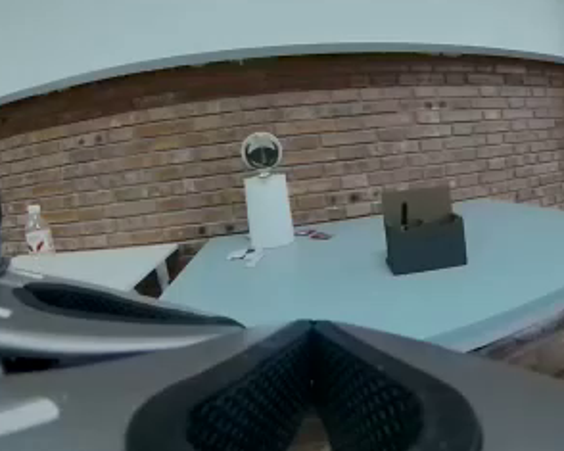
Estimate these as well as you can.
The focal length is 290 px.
Is point x=304, y=79 farther from the camera than point x=373, y=283, or is it the other way around?
1) point x=304, y=79
2) point x=373, y=283
1) point x=304, y=79
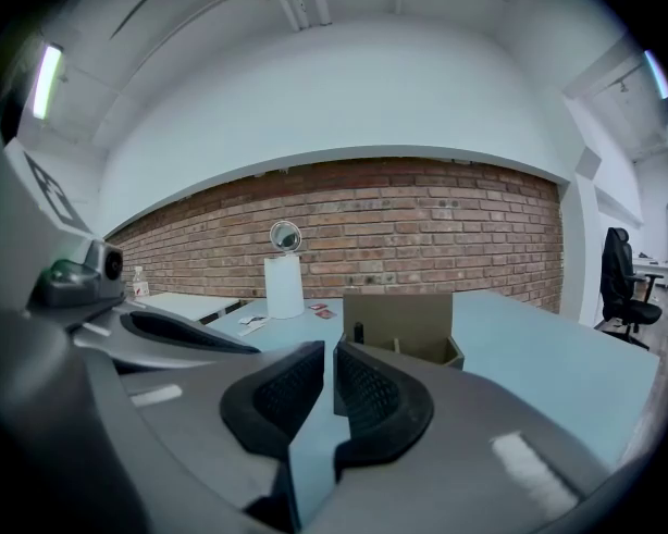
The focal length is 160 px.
Is point x=440, y=328 farther from the camera than point x=348, y=208, or is it the other way around?
1) point x=348, y=208
2) point x=440, y=328
1) point x=348, y=208
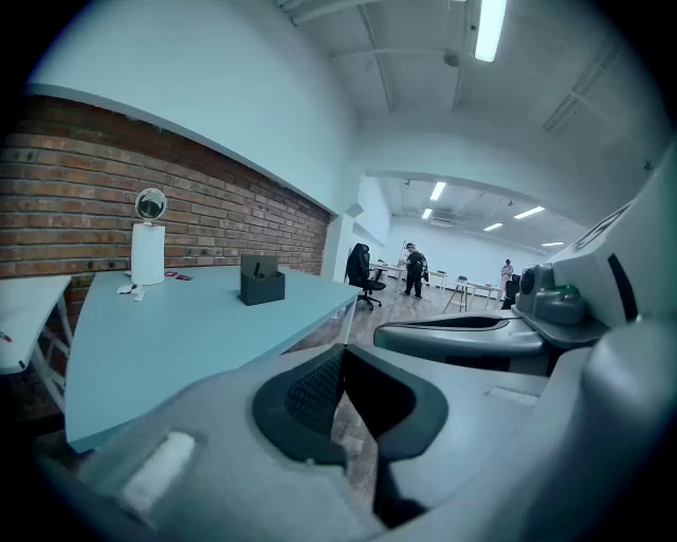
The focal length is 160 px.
Is point x=423, y=150 farther from the camera than point x=377, y=283, or is it the other way around?
1) point x=423, y=150
2) point x=377, y=283
2) point x=377, y=283
